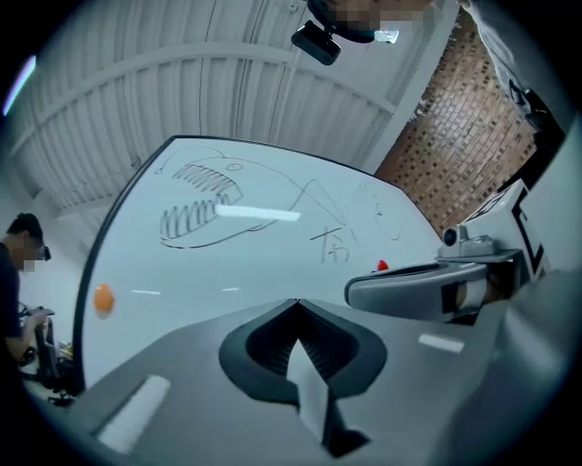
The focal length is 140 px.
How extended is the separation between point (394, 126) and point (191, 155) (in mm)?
2069

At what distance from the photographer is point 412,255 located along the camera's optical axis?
0.300 meters

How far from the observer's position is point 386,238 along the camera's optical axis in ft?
0.961

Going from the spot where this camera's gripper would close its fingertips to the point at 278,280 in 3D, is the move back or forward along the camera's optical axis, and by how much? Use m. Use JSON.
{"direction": "forward", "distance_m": 0.040}

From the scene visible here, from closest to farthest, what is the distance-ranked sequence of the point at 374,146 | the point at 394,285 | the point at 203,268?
the point at 394,285 < the point at 203,268 < the point at 374,146

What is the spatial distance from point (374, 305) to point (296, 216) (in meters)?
0.174

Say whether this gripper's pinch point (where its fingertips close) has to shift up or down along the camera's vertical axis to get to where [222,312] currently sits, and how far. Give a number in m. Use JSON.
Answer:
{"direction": "down", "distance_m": 0.024}

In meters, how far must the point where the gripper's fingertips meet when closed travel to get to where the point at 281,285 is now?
0.044

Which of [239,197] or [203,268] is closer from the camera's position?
[203,268]

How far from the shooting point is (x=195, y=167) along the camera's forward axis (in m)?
0.221

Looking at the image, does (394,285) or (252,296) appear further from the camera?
(252,296)

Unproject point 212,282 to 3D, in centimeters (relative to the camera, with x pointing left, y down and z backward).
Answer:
(8.3, 5.2, -12.3)

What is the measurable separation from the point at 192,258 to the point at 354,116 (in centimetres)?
207.7

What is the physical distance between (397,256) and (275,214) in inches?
11.23

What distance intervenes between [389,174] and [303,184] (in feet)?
5.626

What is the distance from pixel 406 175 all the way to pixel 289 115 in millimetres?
1449

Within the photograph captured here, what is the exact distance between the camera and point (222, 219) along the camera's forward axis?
17.3 cm

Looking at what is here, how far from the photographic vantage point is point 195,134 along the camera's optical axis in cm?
107.0

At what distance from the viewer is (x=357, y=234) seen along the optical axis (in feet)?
0.851

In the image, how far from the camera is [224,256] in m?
0.145

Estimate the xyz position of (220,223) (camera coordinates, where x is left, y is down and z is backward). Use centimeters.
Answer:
(9.7, -1.0, -16.9)

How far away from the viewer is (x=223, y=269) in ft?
0.443

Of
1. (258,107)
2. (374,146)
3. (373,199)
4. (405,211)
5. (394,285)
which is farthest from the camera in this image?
(374,146)

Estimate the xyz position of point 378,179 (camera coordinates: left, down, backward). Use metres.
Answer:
(-0.450, -0.274, -0.637)

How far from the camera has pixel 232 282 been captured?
13.1cm

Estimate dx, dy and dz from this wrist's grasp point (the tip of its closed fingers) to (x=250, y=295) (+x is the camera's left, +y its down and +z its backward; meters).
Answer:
(0.053, 0.012, -0.020)

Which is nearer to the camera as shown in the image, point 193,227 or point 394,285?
point 394,285
